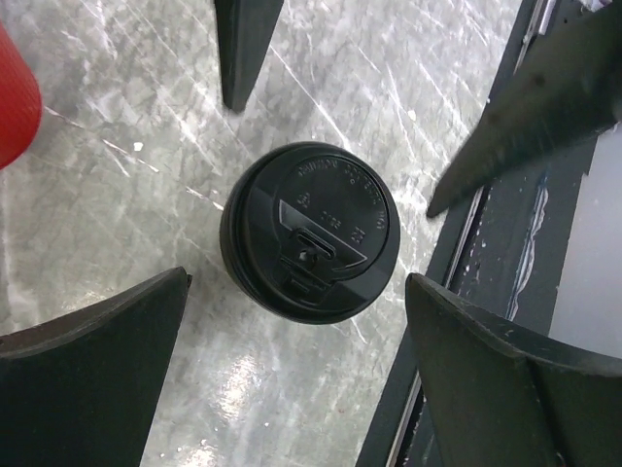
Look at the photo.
Want to know: the black lid or the red cup, nearer the gripper tips?
the black lid

